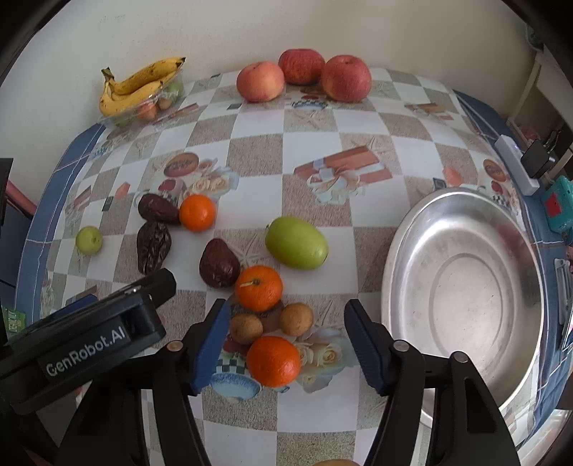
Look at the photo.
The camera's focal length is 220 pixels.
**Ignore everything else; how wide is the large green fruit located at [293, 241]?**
approx. 1.9 inches

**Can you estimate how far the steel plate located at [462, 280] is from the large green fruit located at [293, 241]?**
approx. 6.6 inches

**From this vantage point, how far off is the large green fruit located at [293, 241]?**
approx. 6.1 inches

